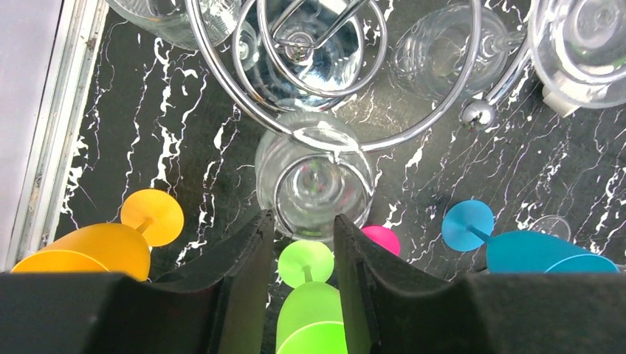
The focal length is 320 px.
If this photo were turned upside down, which would then appear higher in it: the blue cup @ (523, 251) or the green cup @ (309, 331)?
A) the green cup
B) the blue cup
=> A) the green cup
Viewed upside down, would the green cup @ (309, 331) look lower in the photo than the blue cup @ (523, 251)?
A) yes
B) no
=> B) no
Camera's-eye view: which sideways move, right or left, would risk hitting the blue cup @ (523, 251)?
A) left
B) right
=> B) right
Which side of the frame, left or right, would you cut away to lose the blue cup @ (523, 251) while keeping the green cup @ (309, 331)?
A) right
B) left
=> A) right
